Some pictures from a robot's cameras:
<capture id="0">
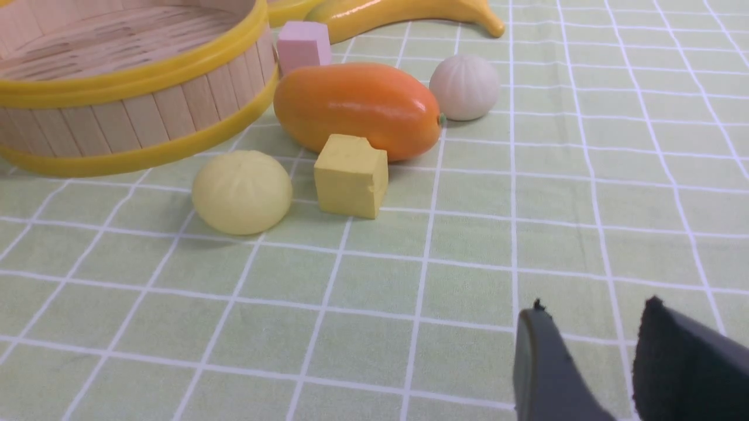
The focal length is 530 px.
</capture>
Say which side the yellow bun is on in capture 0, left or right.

left

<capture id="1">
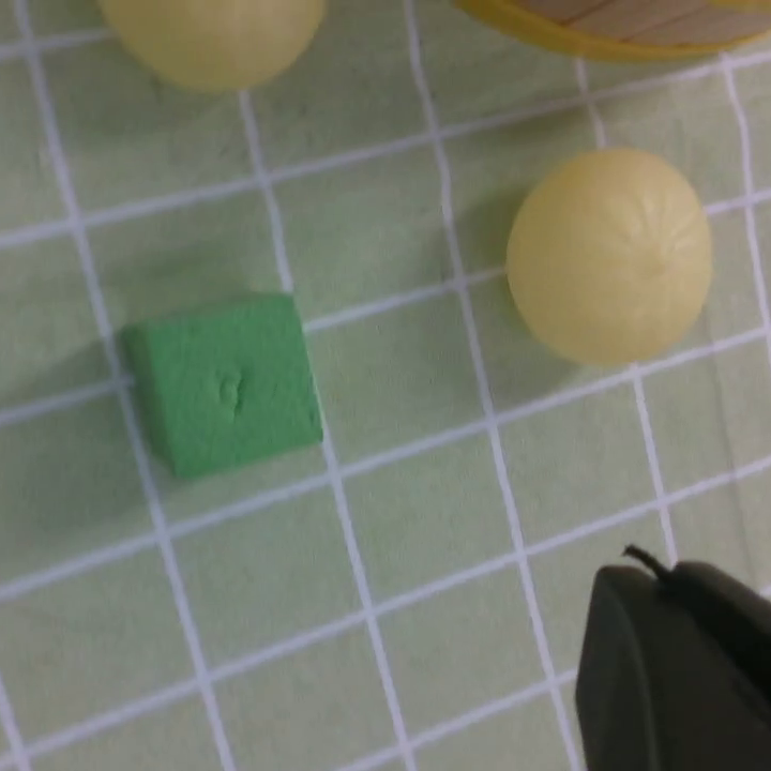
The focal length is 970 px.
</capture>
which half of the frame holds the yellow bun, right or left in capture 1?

right

